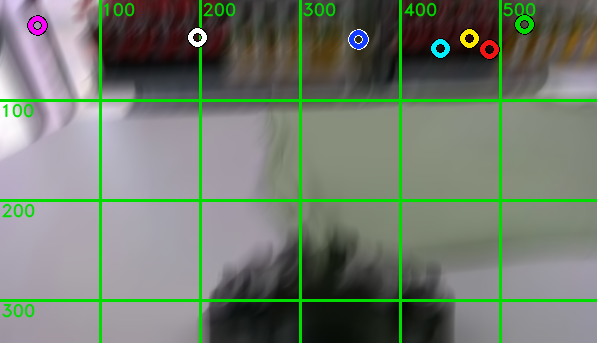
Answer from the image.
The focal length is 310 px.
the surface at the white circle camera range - 932 millimetres
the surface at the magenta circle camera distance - 827 millimetres
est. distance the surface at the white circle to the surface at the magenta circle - 413 millimetres
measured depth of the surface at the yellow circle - 1009 millimetres
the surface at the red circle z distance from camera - 1047 millimetres
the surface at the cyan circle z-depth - 1018 millimetres
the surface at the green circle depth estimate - 1020 millimetres
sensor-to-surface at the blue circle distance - 1001 millimetres
